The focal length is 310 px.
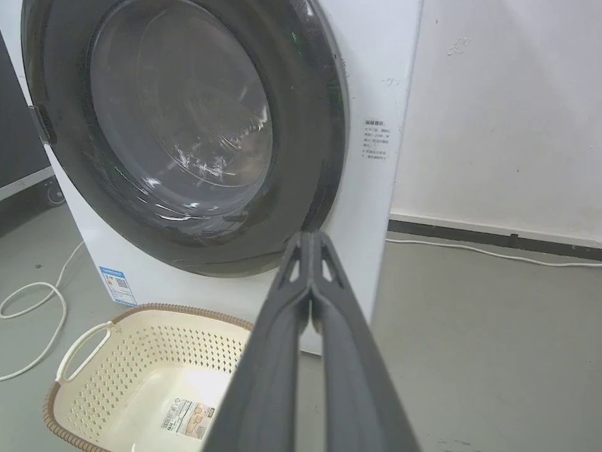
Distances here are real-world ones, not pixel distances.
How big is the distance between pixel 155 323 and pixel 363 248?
42.1 centimetres

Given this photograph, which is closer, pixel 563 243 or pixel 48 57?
pixel 48 57

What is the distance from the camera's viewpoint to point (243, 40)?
332 mm

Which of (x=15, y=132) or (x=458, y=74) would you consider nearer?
(x=458, y=74)

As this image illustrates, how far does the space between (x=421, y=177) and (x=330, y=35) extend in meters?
0.692

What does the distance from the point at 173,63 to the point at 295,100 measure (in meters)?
0.214

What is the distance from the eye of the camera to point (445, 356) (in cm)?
64.4

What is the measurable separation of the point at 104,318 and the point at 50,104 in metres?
0.509

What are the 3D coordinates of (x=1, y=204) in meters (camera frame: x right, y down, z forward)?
(-1.180, -0.085, 1.171)

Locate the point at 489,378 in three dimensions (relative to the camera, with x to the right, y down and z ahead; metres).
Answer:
(0.374, 0.304, 0.599)

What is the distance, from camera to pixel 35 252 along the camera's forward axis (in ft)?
3.207

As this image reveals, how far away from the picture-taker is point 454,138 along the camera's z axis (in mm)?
831

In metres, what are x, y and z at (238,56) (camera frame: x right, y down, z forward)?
(-0.078, -0.210, 0.377)

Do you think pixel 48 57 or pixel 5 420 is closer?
pixel 48 57

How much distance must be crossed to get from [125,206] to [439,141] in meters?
0.782

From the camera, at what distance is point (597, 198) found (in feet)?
2.607

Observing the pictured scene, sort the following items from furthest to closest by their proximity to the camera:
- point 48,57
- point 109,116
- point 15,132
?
1. point 15,132
2. point 109,116
3. point 48,57

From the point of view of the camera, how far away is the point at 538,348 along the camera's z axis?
647 millimetres

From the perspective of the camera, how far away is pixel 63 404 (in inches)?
17.42

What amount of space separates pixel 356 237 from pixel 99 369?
1.603ft

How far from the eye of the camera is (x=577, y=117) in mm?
720

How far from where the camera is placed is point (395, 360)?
2.102 feet

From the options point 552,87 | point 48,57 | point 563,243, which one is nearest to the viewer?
point 48,57
